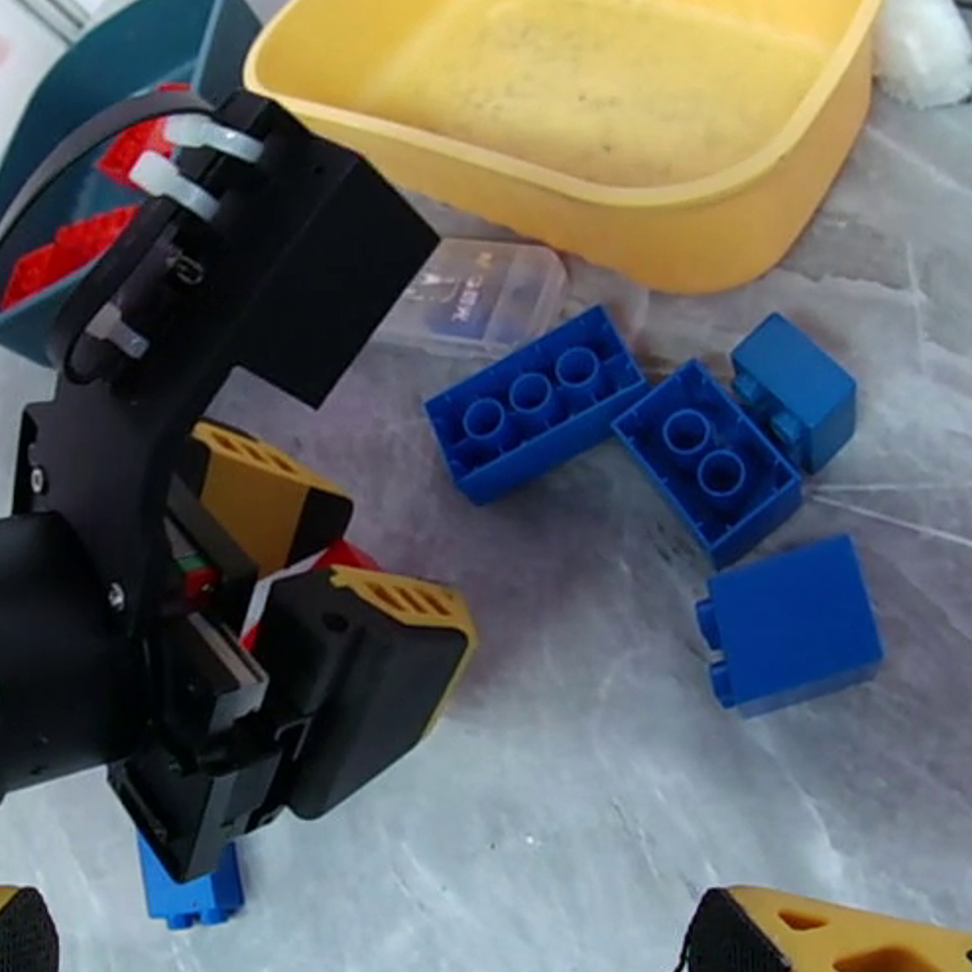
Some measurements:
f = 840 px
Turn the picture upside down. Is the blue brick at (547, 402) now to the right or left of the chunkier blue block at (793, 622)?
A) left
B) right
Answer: B
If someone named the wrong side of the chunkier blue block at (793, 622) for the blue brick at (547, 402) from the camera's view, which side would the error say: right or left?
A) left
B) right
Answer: B
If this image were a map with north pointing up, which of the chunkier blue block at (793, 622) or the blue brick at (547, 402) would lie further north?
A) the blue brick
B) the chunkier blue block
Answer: A
